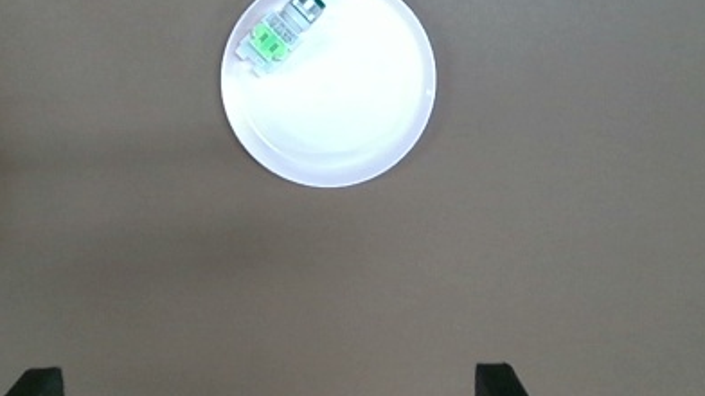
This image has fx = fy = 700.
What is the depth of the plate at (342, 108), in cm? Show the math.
True span ≈ 18.3 cm
Edge pixels: (222, 79), (434, 79)
Apparent span = 434 - 222 = 212 px
Distance from the camera = focal length · true span / apparent span = 700 · 18.3 / 212 = 60.4 cm
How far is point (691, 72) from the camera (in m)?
0.606
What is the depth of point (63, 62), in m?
0.618
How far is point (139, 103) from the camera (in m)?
0.621
